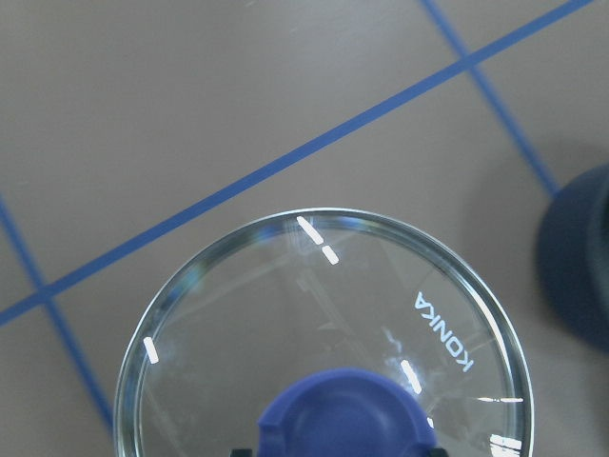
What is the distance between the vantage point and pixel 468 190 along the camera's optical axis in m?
0.36

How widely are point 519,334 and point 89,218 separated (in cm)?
35.7

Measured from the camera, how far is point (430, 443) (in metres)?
0.16

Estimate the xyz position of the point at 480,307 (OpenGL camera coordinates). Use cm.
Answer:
(9.1, -4.0, -22.8)

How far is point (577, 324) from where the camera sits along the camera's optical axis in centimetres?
33.3

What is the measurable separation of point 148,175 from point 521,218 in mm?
306

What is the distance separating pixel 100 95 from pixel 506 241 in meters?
0.35

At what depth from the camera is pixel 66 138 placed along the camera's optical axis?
365 mm

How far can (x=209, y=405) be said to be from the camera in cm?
23.8

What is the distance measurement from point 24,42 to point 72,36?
0.04 meters

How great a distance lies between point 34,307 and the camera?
0.35 metres

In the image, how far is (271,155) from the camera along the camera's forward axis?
0.36 meters

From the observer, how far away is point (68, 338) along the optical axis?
0.35 metres

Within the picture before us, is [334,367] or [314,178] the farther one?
[314,178]

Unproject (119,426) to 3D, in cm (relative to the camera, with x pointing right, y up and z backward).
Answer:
(-9.1, -9.6, -21.6)

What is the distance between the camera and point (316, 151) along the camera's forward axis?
365 millimetres

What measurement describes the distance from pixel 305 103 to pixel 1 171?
0.26m

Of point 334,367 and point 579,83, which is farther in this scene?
point 579,83

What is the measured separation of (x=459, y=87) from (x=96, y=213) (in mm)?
317

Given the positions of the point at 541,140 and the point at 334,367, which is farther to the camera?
the point at 541,140

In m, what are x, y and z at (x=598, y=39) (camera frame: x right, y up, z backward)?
(0.249, 0.162, -0.371)
